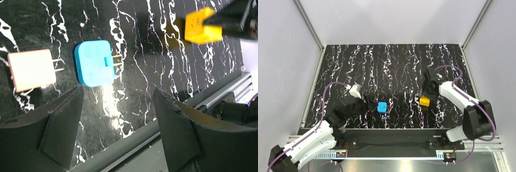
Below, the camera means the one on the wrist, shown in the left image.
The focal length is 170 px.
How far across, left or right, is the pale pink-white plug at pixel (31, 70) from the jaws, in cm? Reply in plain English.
Taken left-right from the claw, the pale pink-white plug at pixel (31, 70) is located 9.8 cm to the left.
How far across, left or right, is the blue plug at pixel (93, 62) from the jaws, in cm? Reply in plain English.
Taken left-right from the claw, the blue plug at pixel (93, 62) is located 3.7 cm to the left.
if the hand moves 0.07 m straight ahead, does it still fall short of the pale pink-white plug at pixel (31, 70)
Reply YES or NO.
NO
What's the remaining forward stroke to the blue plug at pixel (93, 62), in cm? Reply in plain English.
The along-axis distance from the fingertips to the blue plug at pixel (93, 62) works out to 8.1 cm.
